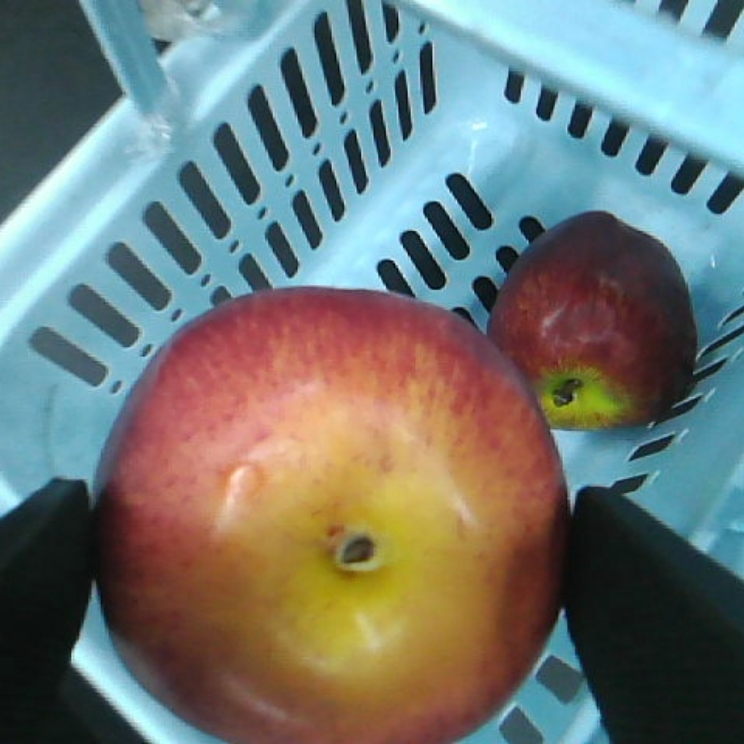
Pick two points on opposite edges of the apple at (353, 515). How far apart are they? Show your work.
Real size ≈ 7.1 cm
Endpoints: (96, 515), (566, 515)
Size in pixels = 566 − 96 = 470 px
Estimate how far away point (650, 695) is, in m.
0.094
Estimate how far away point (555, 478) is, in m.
0.119
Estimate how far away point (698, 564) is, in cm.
9.3
